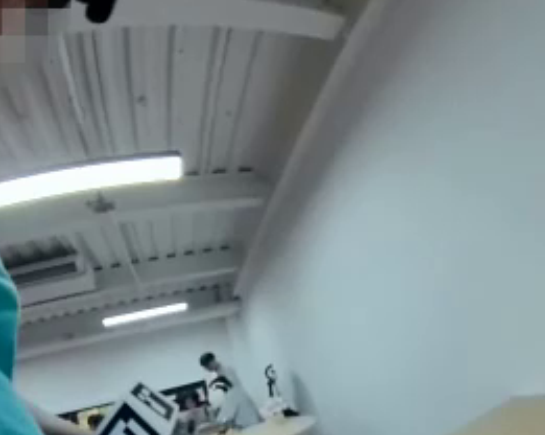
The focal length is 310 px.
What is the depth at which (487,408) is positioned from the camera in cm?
92.2

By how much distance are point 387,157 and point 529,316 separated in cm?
96.3

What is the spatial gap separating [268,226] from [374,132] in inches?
67.06

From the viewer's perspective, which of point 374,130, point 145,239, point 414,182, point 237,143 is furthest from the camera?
point 145,239

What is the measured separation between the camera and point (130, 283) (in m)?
3.88

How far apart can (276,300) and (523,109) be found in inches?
106.35

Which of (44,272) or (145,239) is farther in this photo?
(145,239)

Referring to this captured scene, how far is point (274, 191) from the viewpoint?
2677mm

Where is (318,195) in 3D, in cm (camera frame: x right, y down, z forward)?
(30.6, -15.3, 219.6)

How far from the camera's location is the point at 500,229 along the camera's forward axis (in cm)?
97.0

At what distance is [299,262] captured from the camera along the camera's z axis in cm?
257.7

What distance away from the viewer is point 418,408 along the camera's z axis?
4.243 feet

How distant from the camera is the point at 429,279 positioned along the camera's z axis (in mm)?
1290

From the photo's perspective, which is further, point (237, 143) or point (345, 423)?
point (237, 143)

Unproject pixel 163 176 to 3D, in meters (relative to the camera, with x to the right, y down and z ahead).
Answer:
(-0.605, -0.246, 1.835)

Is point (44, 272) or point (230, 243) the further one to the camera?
point (230, 243)

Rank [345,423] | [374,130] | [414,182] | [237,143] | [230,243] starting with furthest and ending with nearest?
[230,243] > [237,143] > [345,423] > [374,130] > [414,182]

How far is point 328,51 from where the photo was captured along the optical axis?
5.793 feet

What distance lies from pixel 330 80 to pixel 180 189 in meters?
1.50

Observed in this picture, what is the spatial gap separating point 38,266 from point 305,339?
2.88 m

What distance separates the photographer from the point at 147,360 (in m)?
4.35

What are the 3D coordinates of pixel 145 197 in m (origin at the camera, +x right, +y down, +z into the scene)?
(-1.026, -0.195, 2.607)

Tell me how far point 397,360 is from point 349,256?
0.69 m
